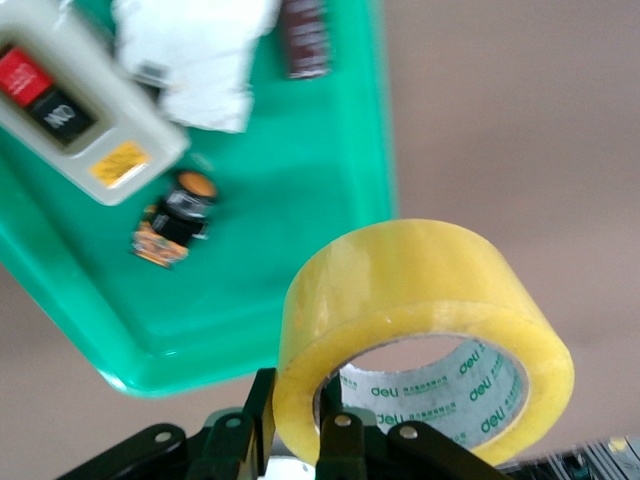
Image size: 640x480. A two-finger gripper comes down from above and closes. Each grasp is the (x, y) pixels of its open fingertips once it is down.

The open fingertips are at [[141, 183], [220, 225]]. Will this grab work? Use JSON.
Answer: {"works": true}

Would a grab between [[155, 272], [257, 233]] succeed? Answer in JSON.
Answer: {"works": false, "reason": "slips"}

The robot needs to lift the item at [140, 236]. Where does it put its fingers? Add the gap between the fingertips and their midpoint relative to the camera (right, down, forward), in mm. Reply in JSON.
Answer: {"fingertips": [[137, 189], [214, 234]], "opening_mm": 60, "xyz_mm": [-102, -22, 270]}

